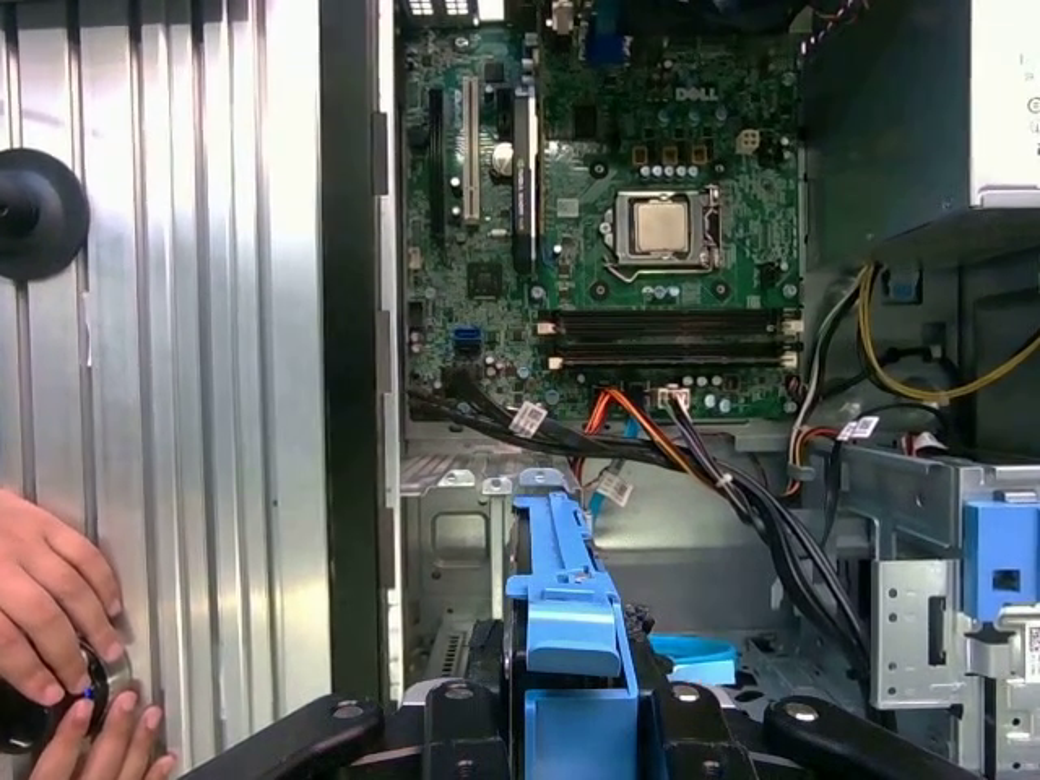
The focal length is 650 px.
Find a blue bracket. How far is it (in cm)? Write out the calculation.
Position in the image: (1001, 532)
Endpoints: (1001, 502), (1001, 606)
Apparent span = 606 − 502 = 104 px
Physical span ≈ 4.1 cm
Distance = focal length × physical span ÷ apparent span = 650 × 4.1 ÷ 104 = 25.6 cm
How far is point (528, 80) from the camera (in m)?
0.339
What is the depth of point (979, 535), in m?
0.247
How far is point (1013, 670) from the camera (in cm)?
25.7
